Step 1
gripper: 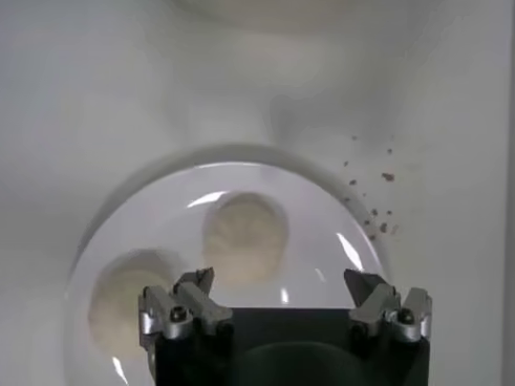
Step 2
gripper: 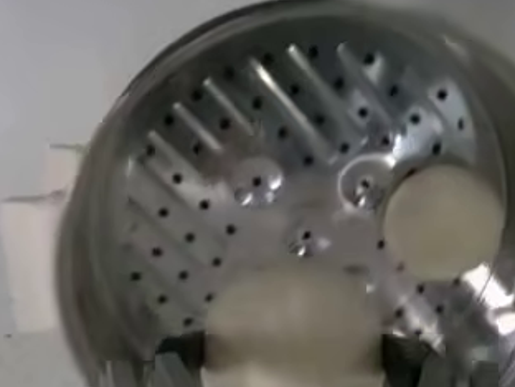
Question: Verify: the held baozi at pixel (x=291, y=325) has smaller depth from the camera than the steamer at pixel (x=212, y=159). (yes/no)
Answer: yes

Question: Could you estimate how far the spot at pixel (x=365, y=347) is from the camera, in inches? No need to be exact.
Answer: That's 9 inches.

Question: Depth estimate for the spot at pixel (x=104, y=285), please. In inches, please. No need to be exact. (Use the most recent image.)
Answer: I'd estimate 14 inches.

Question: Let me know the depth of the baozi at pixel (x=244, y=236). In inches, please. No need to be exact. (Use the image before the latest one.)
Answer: Around 14 inches.

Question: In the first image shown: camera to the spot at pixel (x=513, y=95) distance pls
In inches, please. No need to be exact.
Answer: Approximately 16 inches.

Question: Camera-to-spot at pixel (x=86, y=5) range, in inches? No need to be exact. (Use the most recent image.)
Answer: About 18 inches.

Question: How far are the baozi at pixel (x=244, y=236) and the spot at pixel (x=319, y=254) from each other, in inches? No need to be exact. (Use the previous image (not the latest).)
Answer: It's about 3 inches.

